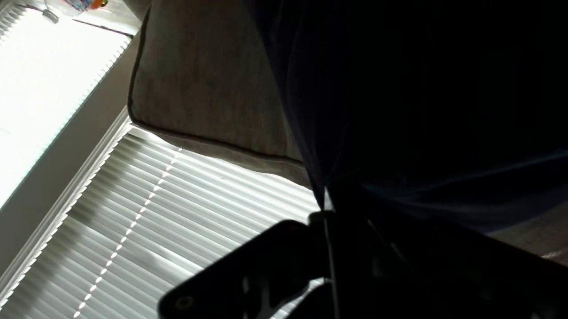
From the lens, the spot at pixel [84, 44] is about 105.4 centimetres away.
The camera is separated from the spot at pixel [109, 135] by 85.1 centimetres.
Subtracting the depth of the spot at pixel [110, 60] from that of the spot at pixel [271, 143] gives -58.5 centimetres.
